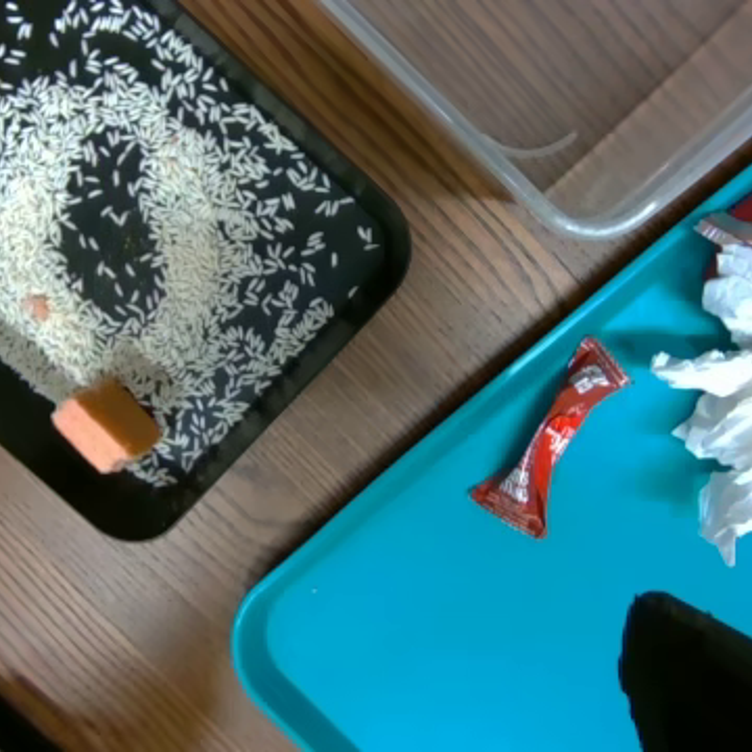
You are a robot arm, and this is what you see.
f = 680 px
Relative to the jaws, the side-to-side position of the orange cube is 0.085m to the left.
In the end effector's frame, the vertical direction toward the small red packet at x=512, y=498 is down.
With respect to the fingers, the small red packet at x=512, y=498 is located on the right.
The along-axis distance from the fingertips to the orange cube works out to 0.181m.
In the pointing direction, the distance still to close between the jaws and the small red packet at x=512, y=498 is 0.168m.
